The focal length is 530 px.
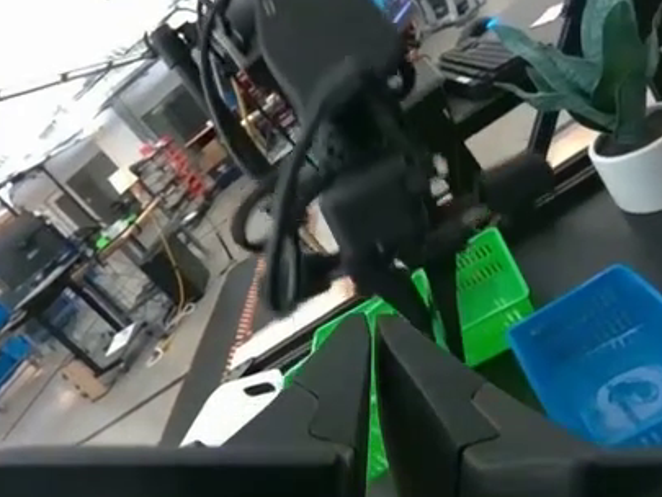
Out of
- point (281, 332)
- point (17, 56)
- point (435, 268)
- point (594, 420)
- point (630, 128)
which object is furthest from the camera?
point (17, 56)

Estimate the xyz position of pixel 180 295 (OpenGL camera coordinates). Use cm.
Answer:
(-118.3, -36.6, -414.6)

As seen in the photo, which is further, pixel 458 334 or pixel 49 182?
pixel 49 182

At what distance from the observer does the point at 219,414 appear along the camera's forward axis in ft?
2.270

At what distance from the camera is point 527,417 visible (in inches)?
2.54

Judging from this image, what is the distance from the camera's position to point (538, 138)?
2.083ft

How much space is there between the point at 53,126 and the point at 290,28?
491.4cm

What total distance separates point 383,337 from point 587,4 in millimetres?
538

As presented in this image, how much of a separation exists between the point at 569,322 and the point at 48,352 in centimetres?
473.9

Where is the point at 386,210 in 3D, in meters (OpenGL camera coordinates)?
(0.029, 0.020, -0.280)

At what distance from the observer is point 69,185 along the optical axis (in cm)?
450.1

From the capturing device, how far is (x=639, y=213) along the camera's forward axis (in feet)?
1.827

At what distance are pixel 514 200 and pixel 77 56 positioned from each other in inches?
181.51

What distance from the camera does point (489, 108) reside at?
38.40 inches

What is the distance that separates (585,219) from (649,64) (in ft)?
0.583

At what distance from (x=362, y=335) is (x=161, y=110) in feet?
16.674

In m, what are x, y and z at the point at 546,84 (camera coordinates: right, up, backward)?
(0.223, 0.170, -0.548)

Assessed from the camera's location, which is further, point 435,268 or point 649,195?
point 649,195

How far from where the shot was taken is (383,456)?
51.9 cm

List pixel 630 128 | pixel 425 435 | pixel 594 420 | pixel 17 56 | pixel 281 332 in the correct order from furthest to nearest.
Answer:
pixel 17 56, pixel 281 332, pixel 630 128, pixel 594 420, pixel 425 435

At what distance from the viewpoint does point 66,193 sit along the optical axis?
4496 millimetres

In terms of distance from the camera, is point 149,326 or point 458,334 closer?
point 458,334

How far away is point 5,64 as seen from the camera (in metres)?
3.764
